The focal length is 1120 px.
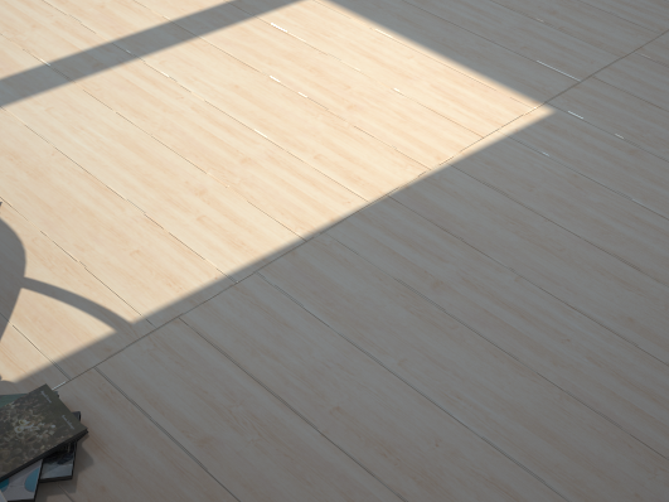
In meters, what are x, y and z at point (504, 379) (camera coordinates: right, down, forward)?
(0.42, 0.31, 2.75)

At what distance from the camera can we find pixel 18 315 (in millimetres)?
3016

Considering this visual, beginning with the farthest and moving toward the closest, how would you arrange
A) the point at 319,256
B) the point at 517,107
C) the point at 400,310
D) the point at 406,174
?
the point at 517,107
the point at 406,174
the point at 319,256
the point at 400,310

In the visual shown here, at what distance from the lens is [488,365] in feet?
9.14

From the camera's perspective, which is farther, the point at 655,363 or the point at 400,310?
the point at 400,310

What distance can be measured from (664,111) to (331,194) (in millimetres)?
1190

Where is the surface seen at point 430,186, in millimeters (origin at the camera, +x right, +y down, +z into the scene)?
(290, -196, 3380)

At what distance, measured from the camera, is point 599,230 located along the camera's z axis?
318cm

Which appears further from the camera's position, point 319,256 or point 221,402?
point 319,256

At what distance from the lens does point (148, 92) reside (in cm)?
386

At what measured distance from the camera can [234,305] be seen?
301cm

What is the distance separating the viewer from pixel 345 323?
2.93 metres

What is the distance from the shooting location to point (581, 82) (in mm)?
3816

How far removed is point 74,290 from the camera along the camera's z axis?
3.08m

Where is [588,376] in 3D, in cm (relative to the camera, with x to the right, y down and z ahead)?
(63, 31, 274)

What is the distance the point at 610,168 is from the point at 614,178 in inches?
2.1

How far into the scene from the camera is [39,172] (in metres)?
3.52

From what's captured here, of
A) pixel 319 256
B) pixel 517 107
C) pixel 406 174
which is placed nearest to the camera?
pixel 319 256

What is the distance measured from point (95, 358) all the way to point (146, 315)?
0.18 meters

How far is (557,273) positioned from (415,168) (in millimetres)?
635

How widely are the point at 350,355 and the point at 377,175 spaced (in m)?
0.77

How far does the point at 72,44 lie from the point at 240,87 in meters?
0.71

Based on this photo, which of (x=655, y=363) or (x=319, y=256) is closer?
(x=655, y=363)
